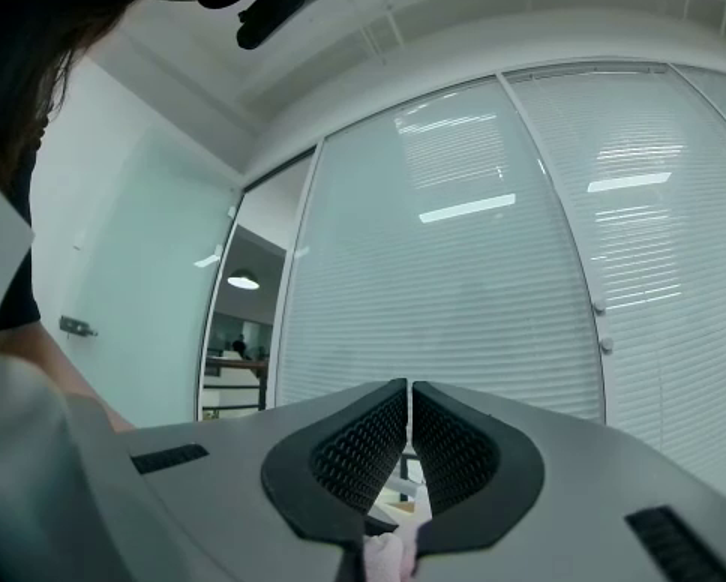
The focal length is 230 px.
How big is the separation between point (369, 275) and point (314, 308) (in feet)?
0.873

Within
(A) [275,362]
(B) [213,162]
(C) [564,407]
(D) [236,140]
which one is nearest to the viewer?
(C) [564,407]

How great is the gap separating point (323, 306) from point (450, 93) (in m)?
1.168

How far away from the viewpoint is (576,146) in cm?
45.3

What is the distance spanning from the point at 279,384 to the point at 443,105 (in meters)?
1.426

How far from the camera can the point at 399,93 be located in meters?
0.998

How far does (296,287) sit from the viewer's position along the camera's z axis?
0.982 meters

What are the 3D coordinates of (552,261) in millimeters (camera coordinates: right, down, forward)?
(493, -68, 460)

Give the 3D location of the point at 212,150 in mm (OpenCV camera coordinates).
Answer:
(-1331, -1124, 1592)

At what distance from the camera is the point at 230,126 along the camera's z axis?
1.705 metres

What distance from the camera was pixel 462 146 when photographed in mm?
701

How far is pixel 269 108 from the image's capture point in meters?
1.811

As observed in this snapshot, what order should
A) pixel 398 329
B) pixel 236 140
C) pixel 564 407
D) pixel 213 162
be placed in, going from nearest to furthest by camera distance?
pixel 564 407, pixel 398 329, pixel 213 162, pixel 236 140

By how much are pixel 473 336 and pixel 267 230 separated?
213.9 centimetres

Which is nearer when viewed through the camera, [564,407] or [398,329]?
[564,407]

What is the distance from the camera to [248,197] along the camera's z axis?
1755mm

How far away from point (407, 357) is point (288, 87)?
241.8cm

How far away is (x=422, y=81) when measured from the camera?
3.090ft

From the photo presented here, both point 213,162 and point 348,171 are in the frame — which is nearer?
point 348,171

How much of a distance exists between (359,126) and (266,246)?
1565 millimetres

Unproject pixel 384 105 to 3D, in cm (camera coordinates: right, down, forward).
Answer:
(7.8, -100.3, 99.7)

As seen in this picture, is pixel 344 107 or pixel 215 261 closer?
pixel 344 107

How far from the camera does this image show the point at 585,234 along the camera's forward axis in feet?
1.349
